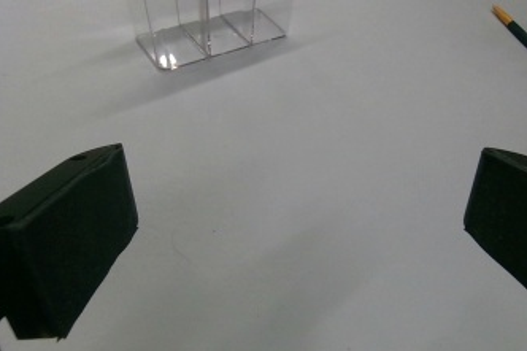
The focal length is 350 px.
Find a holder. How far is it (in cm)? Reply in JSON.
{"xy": [191, 30], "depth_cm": 26.0}
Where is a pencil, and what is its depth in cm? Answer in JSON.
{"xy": [513, 27], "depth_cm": 37.6}
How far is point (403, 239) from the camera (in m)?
0.206
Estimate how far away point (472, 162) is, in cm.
25.1
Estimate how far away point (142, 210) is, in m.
0.197
